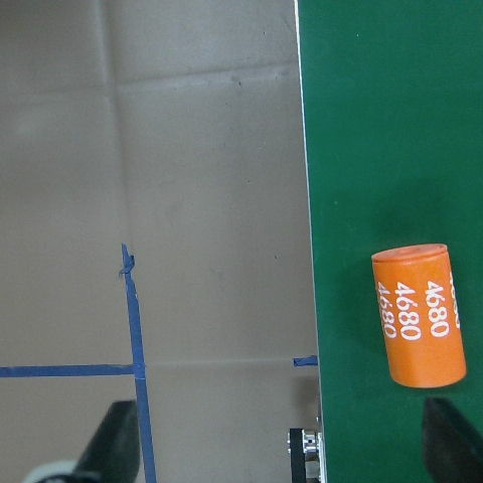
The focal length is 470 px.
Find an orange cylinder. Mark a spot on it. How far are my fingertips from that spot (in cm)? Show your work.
Where the fingertips would meet: pixel (279, 413), depth ~ 16.0 cm
Orange cylinder: pixel (415, 284), depth ~ 27.3 cm
Forward = object depth - fingertip depth = 27.3 - 16.0 = 11.3 cm
Right of the fingertips ~ 8.8 cm
Down from the fingertips ~ -3.3 cm
Straight-line distance = sqrt(forward**2 + right**2 + down**2) = sqrt(11.3**2 + 8.8**2 + (-3.3)**2) = 14.7 cm
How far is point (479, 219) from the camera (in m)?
0.301
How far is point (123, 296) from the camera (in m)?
0.413
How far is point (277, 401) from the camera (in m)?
0.403
